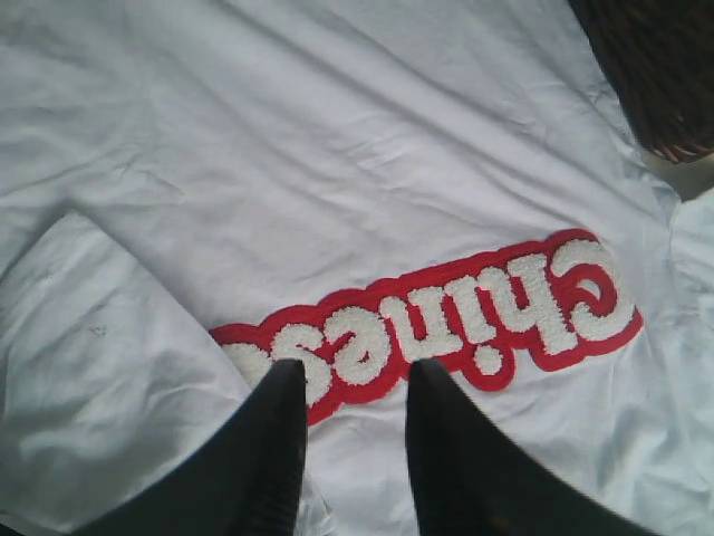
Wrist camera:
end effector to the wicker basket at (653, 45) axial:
34.3 cm.
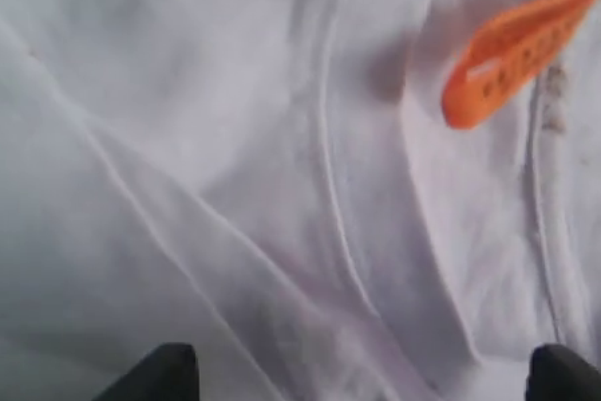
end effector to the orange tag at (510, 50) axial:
3.9 cm.
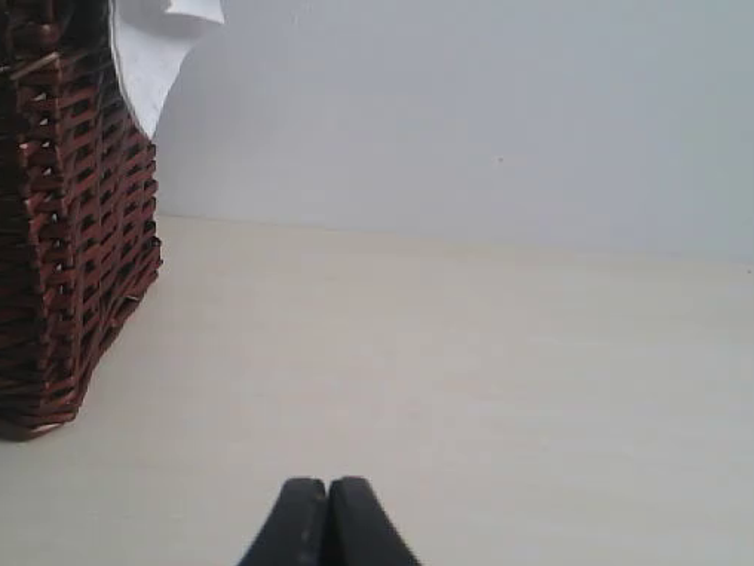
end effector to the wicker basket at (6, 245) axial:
26.0 cm.
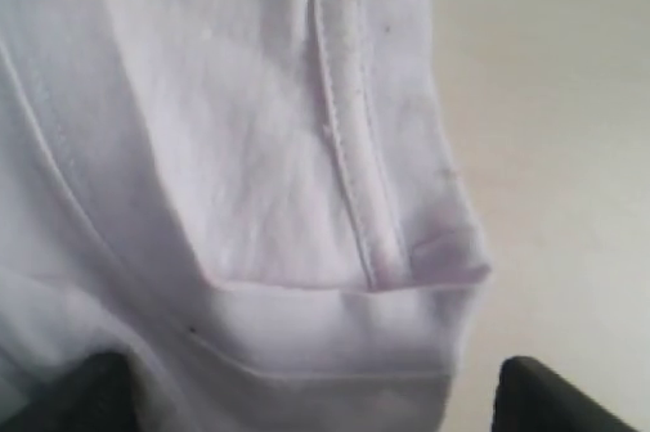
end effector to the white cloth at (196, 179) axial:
1.1 cm.
